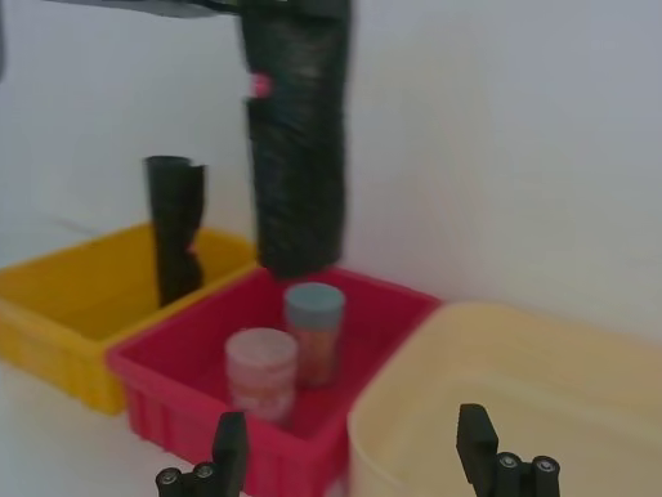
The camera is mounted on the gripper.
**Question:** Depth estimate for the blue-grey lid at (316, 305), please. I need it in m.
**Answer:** Approx. 0.418 m

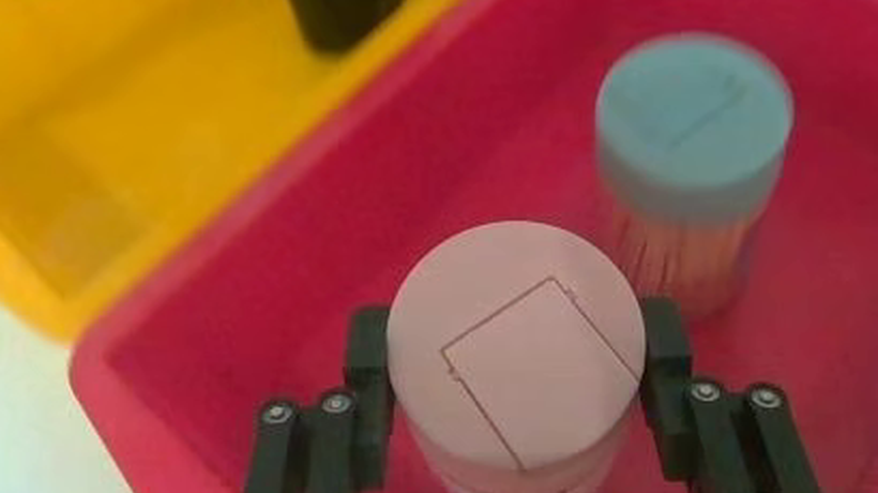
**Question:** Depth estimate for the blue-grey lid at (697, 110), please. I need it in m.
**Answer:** Approx. 0.212 m

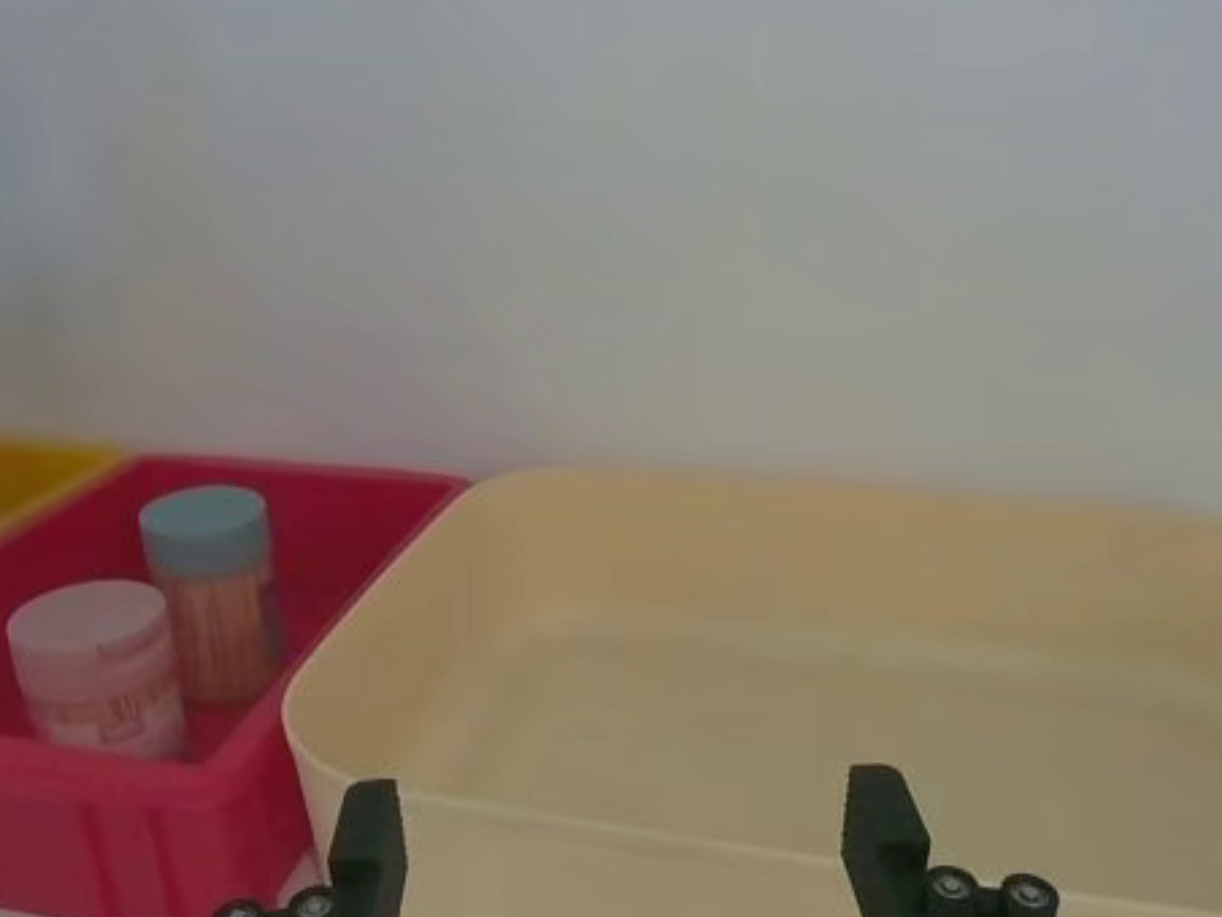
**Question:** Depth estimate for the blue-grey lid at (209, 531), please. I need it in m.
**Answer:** Approx. 0.413 m

